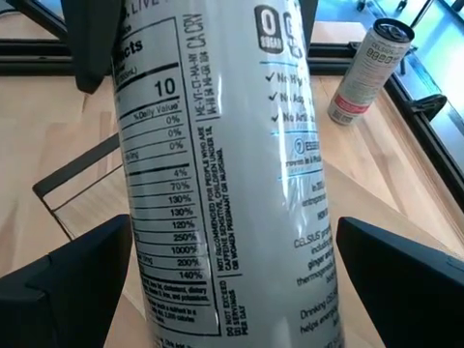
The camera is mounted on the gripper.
> Move the jaws to point at the tall can near (222, 162): how far each way? Reply in plain English.
The move is 0.008 m left and 0.034 m up.
